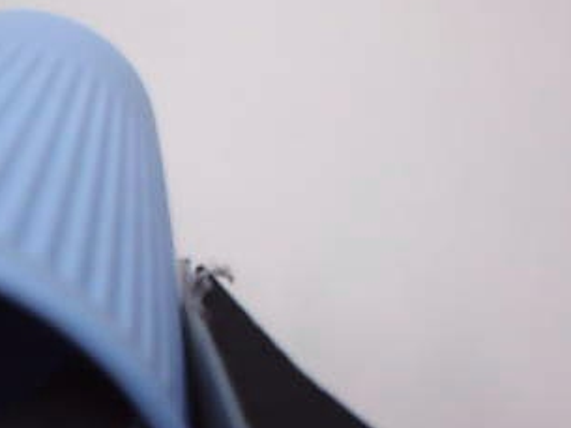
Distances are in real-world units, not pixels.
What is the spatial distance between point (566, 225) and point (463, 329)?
0.140 metres

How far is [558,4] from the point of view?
0.742 meters

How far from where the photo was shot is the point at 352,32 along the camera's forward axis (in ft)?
2.553

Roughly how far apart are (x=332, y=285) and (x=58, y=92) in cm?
74.7

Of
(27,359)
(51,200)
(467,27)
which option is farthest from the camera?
(467,27)

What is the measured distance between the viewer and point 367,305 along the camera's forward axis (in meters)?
0.864

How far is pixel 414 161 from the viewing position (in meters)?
0.806

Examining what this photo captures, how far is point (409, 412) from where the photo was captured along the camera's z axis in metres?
0.892

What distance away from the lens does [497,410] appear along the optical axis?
0.869m

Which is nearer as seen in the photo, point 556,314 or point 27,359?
point 27,359

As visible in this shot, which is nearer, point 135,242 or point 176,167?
point 135,242

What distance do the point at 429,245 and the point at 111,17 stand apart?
382 millimetres

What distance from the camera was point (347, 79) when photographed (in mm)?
792

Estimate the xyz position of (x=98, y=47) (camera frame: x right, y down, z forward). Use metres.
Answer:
(-0.039, -0.035, 0.171)

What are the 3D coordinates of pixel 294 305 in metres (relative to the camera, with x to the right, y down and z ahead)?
(0.009, 0.093, 0.882)

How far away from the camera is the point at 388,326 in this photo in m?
0.867

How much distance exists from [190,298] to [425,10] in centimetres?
68.5

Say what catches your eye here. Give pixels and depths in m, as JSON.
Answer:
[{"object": "blue ribbed cup", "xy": [4, 171], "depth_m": 0.095}]
